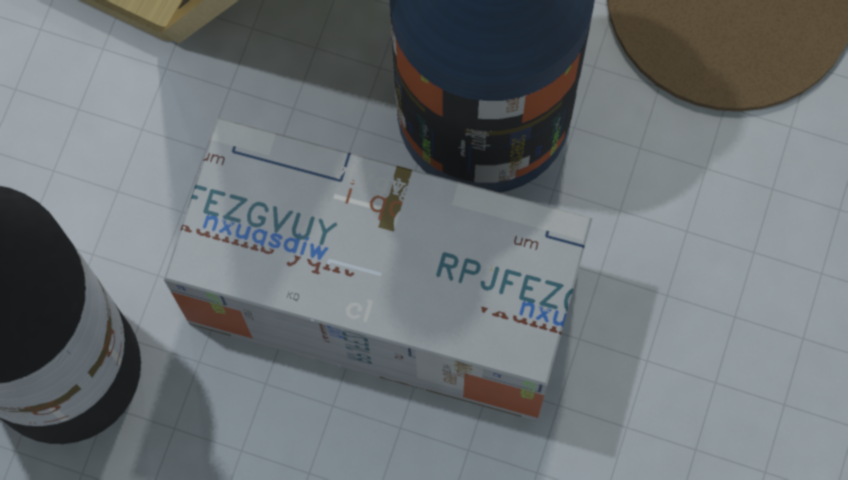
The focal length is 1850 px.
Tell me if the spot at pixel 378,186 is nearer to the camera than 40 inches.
Yes
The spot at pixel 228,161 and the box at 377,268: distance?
About 2.6 inches
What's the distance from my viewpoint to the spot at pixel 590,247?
About 28.4 inches
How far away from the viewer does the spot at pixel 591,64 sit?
About 29.2 inches
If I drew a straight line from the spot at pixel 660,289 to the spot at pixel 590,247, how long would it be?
About 1.2 inches
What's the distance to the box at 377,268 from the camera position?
About 25.5 inches
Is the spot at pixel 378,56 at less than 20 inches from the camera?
No
